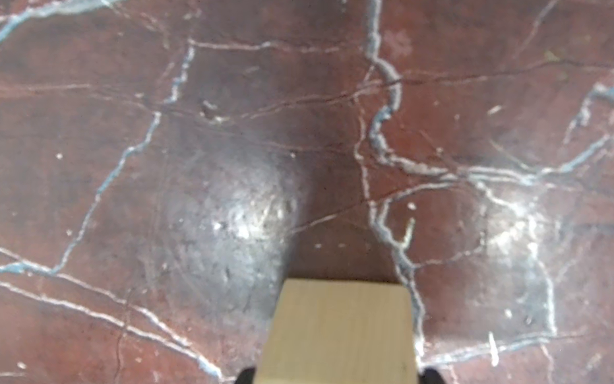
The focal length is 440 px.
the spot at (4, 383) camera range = 5.5 in
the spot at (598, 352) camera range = 4.1 in
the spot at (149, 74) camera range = 3.7 in
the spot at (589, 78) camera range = 3.1 in
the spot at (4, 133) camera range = 4.2 in
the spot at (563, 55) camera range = 3.1 in
